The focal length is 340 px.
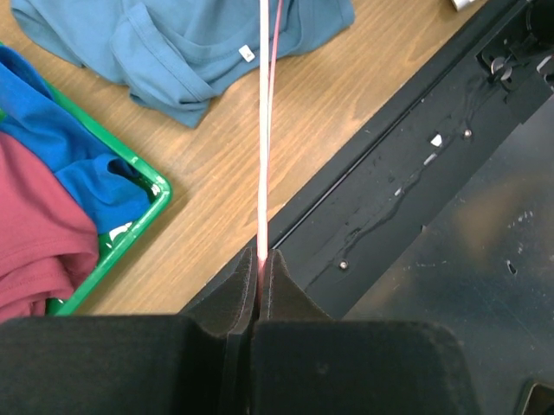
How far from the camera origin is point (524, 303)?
0.475m

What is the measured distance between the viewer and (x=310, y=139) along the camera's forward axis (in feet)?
1.380

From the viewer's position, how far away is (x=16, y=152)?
33.3 centimetres

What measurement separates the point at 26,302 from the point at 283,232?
28.5 cm

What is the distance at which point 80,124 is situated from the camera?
12.57 inches

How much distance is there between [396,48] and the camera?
1.416ft

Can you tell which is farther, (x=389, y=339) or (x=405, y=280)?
(x=405, y=280)

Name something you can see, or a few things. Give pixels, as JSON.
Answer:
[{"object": "pink hanger", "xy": [264, 130]}]

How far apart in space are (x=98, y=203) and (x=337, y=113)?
0.297 m

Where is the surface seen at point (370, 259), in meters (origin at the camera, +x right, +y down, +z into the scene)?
(0.117, 0.062, 0.439)

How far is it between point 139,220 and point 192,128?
0.425ft

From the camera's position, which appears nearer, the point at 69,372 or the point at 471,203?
the point at 69,372

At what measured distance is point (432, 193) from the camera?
44.7 centimetres

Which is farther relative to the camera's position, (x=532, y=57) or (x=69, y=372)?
(x=532, y=57)

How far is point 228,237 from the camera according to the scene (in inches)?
16.19

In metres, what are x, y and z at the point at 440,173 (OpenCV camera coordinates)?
(0.214, -0.051, 0.448)

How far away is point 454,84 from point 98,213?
0.471 meters

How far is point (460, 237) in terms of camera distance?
1.496 feet
